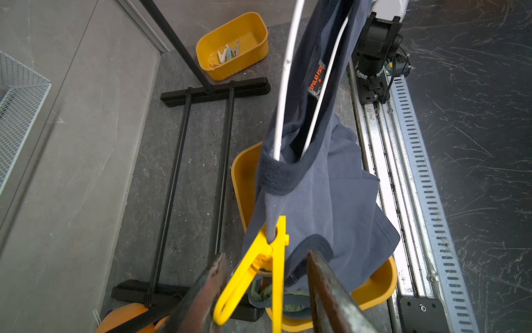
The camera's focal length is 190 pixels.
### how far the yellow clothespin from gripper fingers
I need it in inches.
approx 0.4 in

